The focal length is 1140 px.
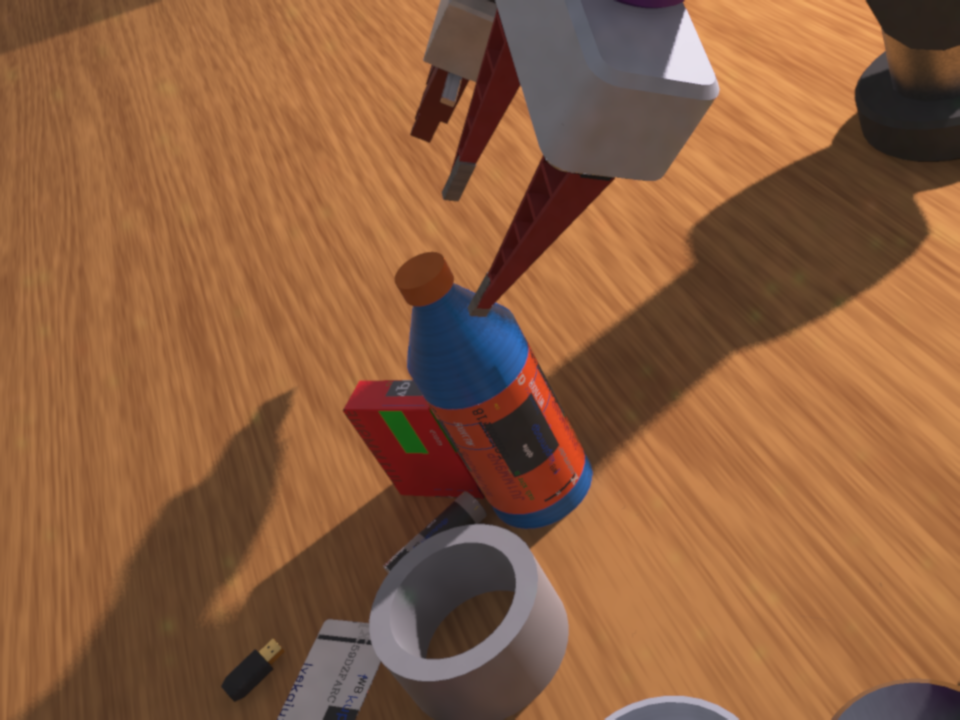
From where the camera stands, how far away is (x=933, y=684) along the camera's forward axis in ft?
1.374

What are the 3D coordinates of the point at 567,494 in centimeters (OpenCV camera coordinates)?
(5.3, 8.2, 69.4)

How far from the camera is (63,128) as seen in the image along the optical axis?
5.243 ft

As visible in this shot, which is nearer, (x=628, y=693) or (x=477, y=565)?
(x=628, y=693)

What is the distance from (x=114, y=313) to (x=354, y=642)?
22.41 inches

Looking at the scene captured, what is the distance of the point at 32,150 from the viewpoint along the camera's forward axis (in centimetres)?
158.4

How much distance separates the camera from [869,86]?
0.835 meters

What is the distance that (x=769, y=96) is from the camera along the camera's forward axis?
94.3 centimetres

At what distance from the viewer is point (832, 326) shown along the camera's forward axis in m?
0.726

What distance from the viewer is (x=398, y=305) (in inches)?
37.08

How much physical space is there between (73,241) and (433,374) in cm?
81.7

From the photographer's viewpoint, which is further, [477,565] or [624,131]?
[477,565]

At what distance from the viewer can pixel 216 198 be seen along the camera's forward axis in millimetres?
1232

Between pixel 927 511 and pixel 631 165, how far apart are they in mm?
301

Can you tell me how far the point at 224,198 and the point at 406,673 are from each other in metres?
0.747

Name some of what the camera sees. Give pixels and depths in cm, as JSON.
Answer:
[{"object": "plug", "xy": [251, 671], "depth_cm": 70.1}]

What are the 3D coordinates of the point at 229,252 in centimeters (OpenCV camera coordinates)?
(-24.9, -10.7, 113.0)

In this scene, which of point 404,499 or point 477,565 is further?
point 404,499
